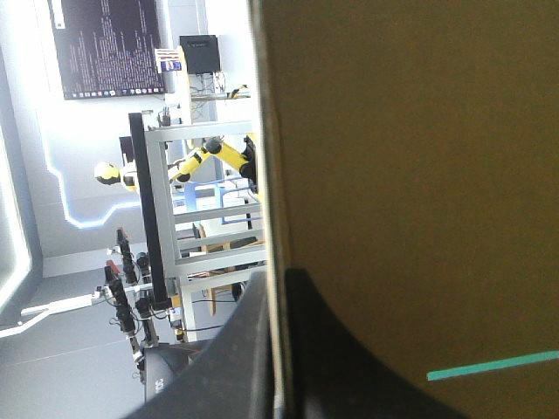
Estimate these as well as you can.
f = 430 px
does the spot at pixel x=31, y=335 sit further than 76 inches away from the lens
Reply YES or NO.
YES
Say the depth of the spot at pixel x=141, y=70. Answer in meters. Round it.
roughly 4.88 meters
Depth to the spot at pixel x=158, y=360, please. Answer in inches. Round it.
roughly 61 inches
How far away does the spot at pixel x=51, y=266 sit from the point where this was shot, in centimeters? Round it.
roughly 502 centimeters
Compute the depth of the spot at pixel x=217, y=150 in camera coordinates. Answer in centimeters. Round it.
roughly 366 centimeters
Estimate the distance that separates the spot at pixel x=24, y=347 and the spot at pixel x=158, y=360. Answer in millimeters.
roughly 2843 millimeters
